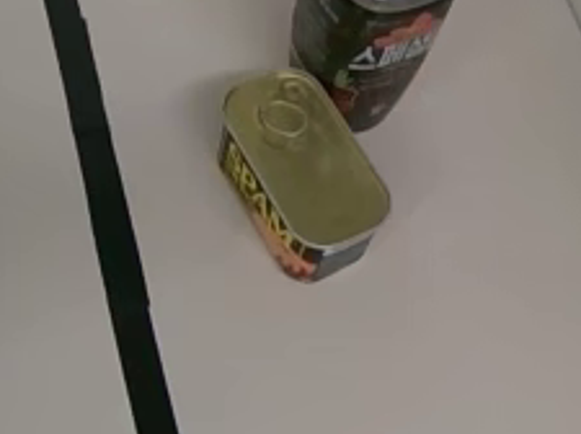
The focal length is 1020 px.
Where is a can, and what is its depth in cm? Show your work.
Location: (305, 182)
Edge pixels: (247, 203), (355, 137)
Apparent size = √((355 - 247)² + (203 - 137)²) = 127 px
True size ≈ 6.3 cm
Distance = focal length · true size / apparent size = 1020 · 6.3 / 127 = 50.6 cm
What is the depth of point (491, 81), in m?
0.616
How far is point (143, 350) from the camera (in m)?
0.487
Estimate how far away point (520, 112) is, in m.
0.610
